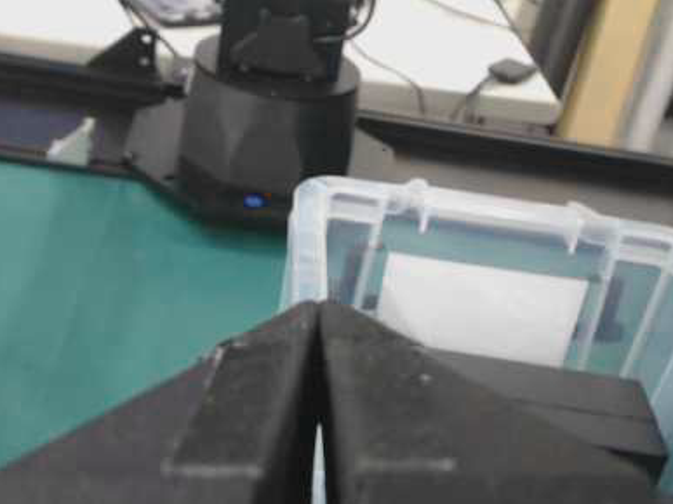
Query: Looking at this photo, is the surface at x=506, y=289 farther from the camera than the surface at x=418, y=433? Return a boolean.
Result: True
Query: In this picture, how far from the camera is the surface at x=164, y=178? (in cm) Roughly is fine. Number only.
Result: 64
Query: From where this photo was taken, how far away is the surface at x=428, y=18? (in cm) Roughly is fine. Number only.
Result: 116
